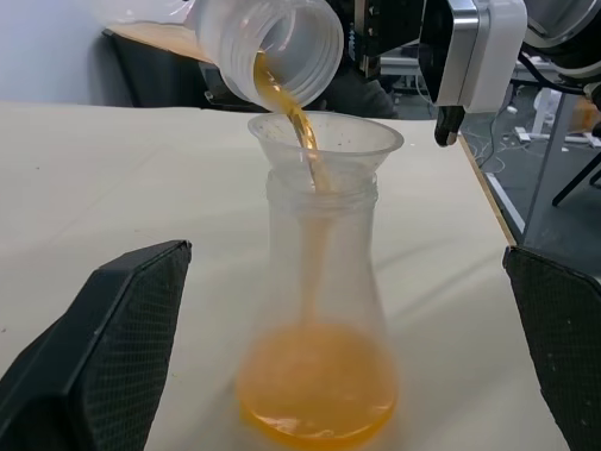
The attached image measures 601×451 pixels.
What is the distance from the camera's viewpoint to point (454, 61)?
0.159 meters

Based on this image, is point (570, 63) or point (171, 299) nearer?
point (171, 299)

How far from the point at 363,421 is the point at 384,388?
0.024m

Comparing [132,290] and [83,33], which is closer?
[132,290]

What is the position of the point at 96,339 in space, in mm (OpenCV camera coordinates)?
(-27, 15, 62)

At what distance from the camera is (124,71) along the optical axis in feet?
3.243

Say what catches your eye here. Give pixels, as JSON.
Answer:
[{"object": "bottle", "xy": [318, 337]}]

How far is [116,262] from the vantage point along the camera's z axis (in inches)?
3.27

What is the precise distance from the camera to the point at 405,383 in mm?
245

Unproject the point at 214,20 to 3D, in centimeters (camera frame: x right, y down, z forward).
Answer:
(-3.2, -7.6, 17.5)

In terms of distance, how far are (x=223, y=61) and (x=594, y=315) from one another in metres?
0.152

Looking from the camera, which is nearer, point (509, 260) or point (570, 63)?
point (509, 260)

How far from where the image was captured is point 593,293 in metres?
0.072

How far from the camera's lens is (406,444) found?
0.217 m

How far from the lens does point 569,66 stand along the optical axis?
0.967 feet

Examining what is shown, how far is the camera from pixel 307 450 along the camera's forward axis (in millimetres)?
213

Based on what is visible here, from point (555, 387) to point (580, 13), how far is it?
259 millimetres

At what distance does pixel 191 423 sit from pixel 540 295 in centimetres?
18.8
